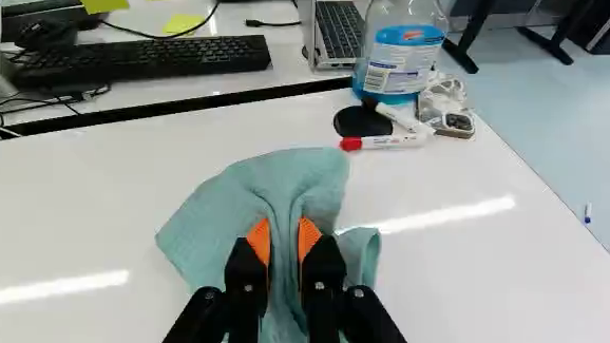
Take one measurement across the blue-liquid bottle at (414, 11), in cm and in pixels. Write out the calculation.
Actual size ≈ 9.9 cm
Edge pixels: (372, 2), (446, 18)
Size in the image = √((446 - 372)² + (18 - 2)²) = 76 px
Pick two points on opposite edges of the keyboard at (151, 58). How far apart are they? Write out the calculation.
Actual size ≈ 42.5 cm
Edge pixels: (19, 68), (267, 51)
Size in the image = √((267 - 19)² + (68 - 51)²) = 249 px
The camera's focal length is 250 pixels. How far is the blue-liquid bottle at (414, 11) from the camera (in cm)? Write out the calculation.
Depth = focal length · actual size / size in the image = 250 · 9.9 / 76 = 32.6 cm
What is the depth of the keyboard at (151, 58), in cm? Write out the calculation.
Depth = focal length · actual size / size in the image = 250 · 42.5 / 249 = 42.7 cm
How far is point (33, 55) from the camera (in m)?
0.453
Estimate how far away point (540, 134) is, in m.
1.468
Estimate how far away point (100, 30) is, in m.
0.570
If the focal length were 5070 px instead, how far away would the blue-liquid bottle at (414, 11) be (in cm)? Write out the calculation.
Depth = focal length · actual size / size in the image = 5070 · 9.9 / 76 = 660.4 cm
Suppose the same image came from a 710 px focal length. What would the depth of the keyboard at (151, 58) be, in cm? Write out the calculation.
Depth = focal length · actual size / size in the image = 710 · 42.5 / 249 = 121.2 cm
